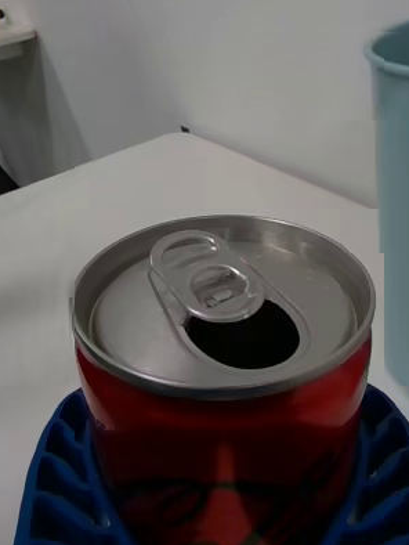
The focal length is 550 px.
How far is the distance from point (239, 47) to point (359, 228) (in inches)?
11.56

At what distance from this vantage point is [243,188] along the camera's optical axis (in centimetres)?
66.6

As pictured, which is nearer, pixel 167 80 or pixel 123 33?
pixel 167 80

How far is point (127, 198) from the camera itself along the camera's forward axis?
2.299 feet

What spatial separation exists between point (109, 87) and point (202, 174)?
0.51 m

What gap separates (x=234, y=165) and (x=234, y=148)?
0.07 meters

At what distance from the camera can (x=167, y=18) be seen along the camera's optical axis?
0.79 meters

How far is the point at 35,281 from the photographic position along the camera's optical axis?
0.57 metres

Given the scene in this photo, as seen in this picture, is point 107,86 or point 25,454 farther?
point 107,86

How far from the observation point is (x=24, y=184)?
2.73 metres

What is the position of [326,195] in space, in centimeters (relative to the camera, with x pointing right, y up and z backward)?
(14.1, 8.9, -61.6)

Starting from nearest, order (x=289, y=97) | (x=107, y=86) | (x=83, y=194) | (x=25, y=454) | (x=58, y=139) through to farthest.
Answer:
1. (x=25, y=454)
2. (x=289, y=97)
3. (x=83, y=194)
4. (x=107, y=86)
5. (x=58, y=139)

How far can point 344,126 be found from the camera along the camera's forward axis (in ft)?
1.87

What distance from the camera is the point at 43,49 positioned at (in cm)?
142.7

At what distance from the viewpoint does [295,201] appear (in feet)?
2.03

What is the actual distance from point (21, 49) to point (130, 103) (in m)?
0.64

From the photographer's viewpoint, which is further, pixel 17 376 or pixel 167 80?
pixel 167 80

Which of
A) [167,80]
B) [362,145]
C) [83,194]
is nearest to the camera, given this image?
[362,145]

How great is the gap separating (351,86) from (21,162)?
2228mm

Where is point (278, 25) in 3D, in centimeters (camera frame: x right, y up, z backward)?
(8.3, 27.9, -58.6)

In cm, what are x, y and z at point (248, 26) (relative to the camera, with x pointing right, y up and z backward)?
(5.3, 29.9, -63.2)

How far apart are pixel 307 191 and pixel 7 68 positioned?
1660 mm

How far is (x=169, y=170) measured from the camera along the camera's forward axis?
752 mm
